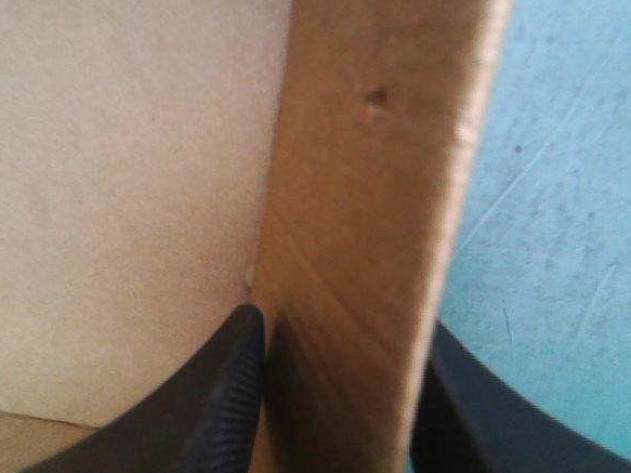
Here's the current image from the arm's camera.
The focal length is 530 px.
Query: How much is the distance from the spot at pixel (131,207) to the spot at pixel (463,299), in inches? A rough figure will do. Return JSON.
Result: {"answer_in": 4}
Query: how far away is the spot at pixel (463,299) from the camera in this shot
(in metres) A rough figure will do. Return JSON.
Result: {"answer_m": 0.17}
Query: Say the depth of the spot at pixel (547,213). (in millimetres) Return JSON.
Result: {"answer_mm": 166}
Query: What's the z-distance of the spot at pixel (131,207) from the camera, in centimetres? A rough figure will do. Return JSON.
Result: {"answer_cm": 17}
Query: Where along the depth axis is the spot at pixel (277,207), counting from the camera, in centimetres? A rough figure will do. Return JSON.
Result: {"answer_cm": 14}
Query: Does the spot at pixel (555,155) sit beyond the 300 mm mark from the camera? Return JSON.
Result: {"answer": false}
